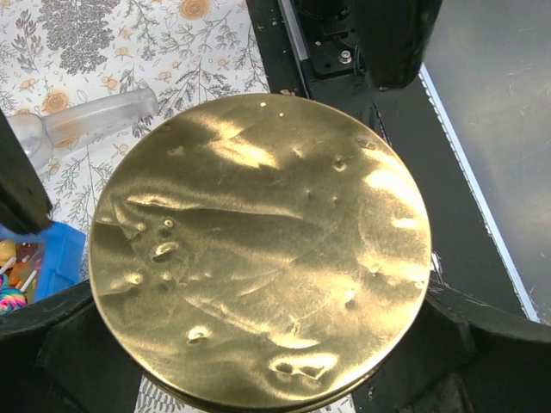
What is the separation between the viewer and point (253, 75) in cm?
41.7

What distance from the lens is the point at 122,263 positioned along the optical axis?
83mm

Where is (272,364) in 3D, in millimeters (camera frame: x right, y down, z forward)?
(-1, 32, 74)

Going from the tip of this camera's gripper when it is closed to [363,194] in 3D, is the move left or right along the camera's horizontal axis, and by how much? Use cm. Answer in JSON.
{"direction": "right", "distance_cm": 2.6}

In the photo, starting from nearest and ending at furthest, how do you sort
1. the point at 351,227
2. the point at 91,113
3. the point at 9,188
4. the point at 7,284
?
the point at 9,188 < the point at 351,227 < the point at 7,284 < the point at 91,113

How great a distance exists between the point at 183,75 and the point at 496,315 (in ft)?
1.36

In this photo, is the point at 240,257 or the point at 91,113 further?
the point at 91,113

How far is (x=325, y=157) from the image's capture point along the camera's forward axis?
0.10m

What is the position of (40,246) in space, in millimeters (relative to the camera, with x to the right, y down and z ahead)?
(-198, 34, 306)

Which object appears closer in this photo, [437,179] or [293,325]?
[293,325]

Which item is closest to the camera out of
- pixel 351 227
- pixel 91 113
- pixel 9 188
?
pixel 9 188

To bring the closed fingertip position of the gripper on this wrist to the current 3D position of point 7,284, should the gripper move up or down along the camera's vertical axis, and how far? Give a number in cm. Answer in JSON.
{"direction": "down", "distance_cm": 4.4}

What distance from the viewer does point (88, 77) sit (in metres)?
0.43

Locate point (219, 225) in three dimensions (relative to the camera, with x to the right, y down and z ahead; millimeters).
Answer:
(-13, 5, 88)

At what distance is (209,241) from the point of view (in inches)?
3.38

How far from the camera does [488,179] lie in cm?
35.6

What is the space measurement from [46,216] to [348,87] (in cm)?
37.3

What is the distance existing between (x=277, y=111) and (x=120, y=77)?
1.281 feet

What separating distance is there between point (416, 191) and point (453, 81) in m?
0.37

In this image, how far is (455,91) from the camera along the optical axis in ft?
1.29

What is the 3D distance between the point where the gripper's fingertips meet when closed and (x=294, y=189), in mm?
63

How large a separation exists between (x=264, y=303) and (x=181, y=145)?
4.8cm

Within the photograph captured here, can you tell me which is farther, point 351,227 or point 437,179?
point 437,179

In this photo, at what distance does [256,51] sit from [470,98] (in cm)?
23.9

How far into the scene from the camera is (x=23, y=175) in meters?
0.07

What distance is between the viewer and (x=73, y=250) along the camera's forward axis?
0.32m

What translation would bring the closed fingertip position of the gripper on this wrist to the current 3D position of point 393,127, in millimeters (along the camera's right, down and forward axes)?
(125, -101, 231)
